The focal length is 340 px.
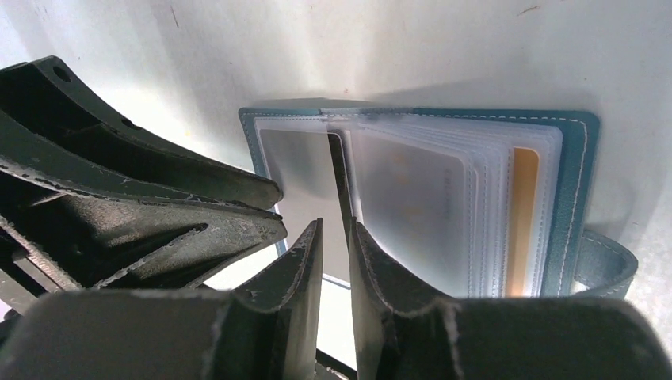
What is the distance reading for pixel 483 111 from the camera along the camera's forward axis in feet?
0.384

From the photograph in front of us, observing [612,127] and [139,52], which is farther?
[139,52]

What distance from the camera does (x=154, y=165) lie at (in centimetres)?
16.4

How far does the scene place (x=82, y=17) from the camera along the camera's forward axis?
0.246 metres

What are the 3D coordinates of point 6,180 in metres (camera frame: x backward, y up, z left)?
(-0.112, 0.003, 0.110)

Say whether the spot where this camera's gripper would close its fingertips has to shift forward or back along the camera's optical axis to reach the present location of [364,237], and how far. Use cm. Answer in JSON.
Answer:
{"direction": "back", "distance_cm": 3.0}

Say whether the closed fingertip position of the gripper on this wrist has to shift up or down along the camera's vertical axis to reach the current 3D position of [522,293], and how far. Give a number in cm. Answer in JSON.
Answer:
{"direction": "down", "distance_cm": 2.3}

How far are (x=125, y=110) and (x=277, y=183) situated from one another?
0.546 feet

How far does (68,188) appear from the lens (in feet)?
0.375

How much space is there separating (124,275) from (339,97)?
12.1 cm

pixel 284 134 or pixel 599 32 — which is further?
pixel 284 134

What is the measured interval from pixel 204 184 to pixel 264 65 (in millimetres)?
67

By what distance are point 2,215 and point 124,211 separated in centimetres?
3.4

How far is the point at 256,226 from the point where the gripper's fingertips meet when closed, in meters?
0.036

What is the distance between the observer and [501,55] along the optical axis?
0.107 meters

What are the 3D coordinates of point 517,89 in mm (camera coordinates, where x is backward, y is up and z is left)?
(-109, 32, -57)

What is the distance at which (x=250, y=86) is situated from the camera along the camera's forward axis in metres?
0.178

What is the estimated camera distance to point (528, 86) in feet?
0.350

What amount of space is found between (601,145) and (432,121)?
53 mm

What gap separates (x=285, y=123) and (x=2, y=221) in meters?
0.113

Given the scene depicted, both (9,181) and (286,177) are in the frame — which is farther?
(286,177)

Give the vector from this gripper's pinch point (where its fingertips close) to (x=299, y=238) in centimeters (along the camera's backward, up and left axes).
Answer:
(2.9, 0.0, 1.2)

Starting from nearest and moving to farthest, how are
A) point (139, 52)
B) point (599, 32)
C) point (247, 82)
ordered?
1. point (599, 32)
2. point (247, 82)
3. point (139, 52)

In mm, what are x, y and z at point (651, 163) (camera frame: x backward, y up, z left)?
(-97, 8, -90)

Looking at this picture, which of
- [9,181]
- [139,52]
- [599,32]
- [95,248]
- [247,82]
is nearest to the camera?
[599,32]

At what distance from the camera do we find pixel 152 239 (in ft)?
0.473

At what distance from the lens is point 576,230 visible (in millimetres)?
116
